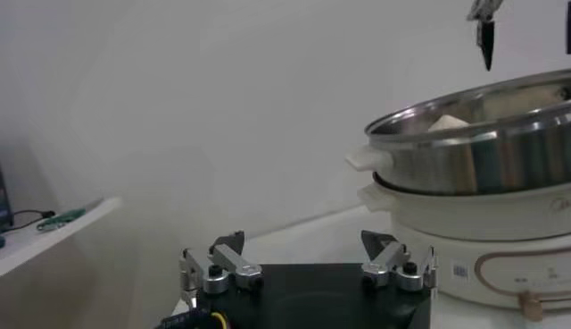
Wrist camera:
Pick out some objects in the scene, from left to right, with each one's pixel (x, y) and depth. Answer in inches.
- black monitor: [6, 217]; 24.4 in
- white food piece: [445, 122]; 17.9 in
- white electric cooker: [481, 177]; 11.5 in
- stainless steel steamer pot: [517, 136]; 10.6 in

